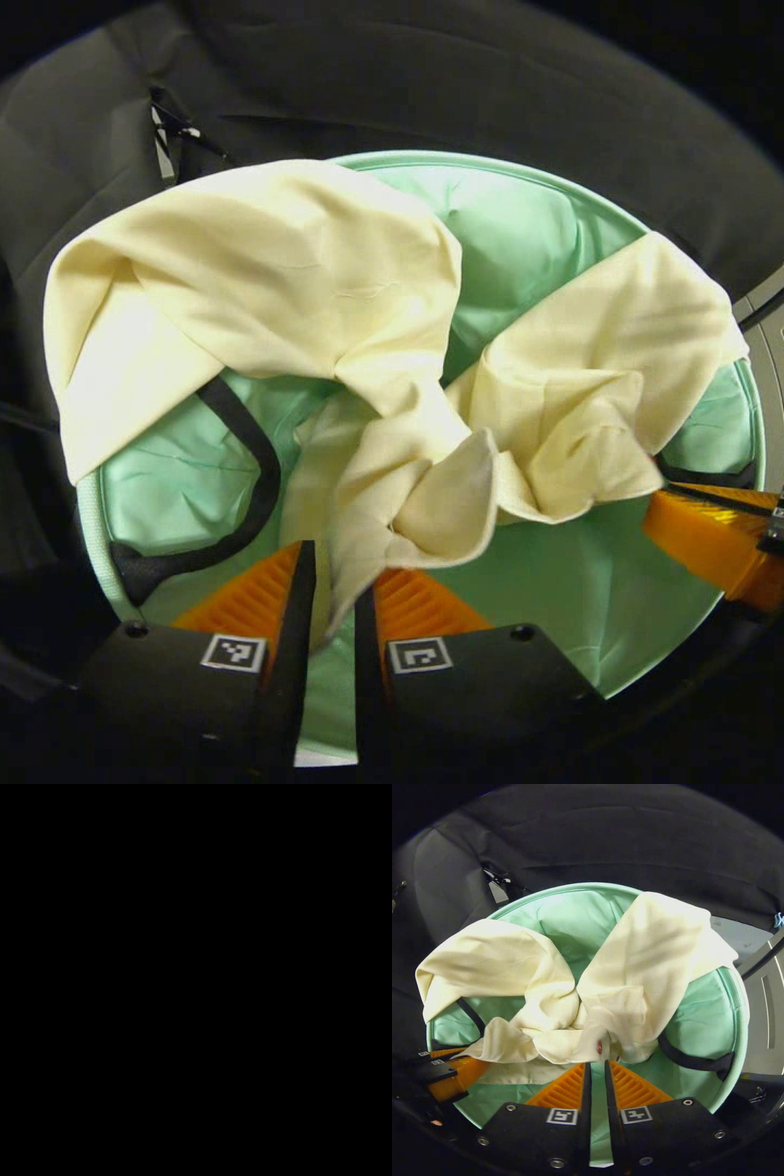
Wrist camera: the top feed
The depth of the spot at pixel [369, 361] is 166 millimetres.
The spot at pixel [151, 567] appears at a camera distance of 88 millimetres.
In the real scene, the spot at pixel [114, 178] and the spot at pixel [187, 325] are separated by 617 millimetres, point to point.
